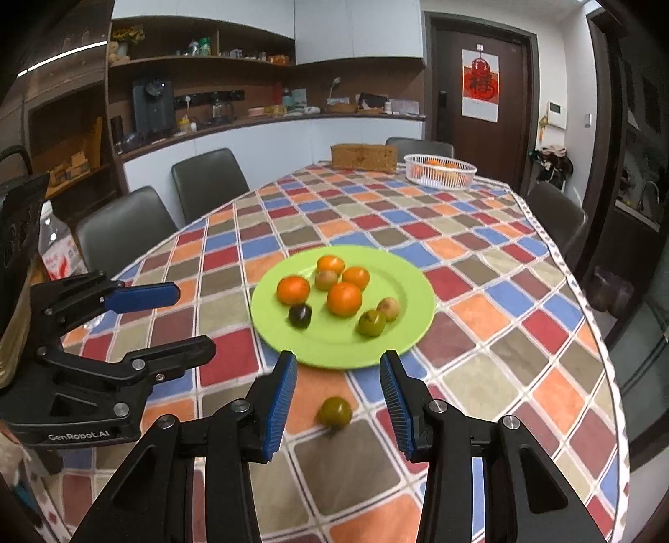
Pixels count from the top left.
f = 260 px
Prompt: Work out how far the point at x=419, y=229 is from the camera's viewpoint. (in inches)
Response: 19.1

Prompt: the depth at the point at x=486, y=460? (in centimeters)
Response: 6.3

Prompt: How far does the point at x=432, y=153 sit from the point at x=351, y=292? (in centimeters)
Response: 114.7

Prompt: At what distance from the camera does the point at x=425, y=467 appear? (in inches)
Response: 6.3

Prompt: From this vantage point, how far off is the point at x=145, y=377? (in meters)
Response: 0.091

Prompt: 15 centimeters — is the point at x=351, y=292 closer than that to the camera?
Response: No

